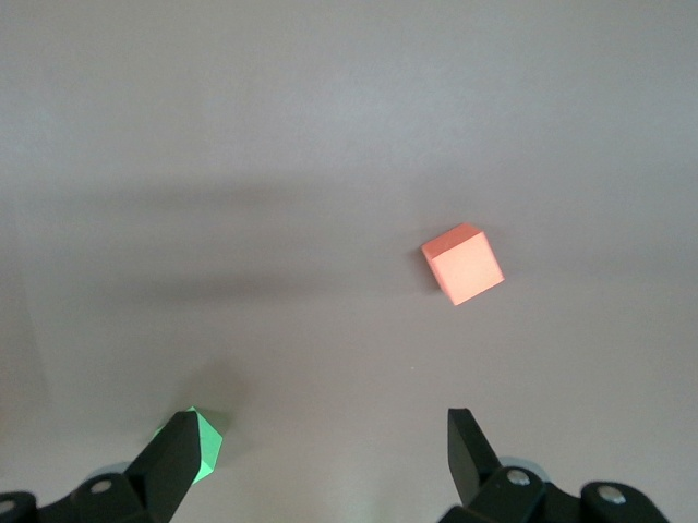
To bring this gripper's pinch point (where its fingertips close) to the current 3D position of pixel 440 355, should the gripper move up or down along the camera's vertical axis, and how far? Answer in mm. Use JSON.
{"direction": "down", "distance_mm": 60}

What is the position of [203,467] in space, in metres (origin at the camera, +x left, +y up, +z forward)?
(0.172, -0.238, 0.485)

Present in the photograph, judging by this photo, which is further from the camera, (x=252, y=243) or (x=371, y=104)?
(x=252, y=243)

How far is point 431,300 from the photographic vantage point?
0.522 meters

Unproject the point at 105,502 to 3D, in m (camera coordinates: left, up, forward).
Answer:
(0.057, -0.055, 0.096)

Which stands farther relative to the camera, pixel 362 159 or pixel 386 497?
pixel 386 497

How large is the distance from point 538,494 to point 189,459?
10.8 centimetres

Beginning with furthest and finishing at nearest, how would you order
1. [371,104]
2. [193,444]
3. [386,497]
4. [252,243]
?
[386,497]
[252,243]
[371,104]
[193,444]

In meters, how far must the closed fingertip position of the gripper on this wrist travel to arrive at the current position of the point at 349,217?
0.341

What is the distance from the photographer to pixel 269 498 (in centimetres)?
58.1

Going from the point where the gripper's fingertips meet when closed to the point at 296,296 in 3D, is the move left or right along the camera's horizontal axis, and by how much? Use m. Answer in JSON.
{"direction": "left", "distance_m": 0.055}

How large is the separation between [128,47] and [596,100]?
1.657ft

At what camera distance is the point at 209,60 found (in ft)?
1.409

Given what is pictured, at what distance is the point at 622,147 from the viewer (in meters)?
0.490

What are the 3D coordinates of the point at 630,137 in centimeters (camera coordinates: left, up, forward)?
(-32.6, 14.7, 48.8)

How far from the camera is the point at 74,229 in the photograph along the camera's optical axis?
45.9 centimetres

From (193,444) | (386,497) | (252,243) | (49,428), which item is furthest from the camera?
(386,497)

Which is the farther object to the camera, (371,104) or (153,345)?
(153,345)

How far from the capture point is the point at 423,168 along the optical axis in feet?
1.567

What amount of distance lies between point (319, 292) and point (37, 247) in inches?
12.41

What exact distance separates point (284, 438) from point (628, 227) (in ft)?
1.690

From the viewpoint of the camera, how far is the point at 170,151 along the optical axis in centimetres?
44.9

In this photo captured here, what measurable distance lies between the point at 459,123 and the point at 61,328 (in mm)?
515

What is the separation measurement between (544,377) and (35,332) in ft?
2.094

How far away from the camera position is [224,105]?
442 millimetres

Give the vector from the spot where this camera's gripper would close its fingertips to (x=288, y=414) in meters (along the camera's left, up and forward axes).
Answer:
(0.071, -0.137, 0.384)

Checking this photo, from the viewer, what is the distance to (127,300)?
487 millimetres
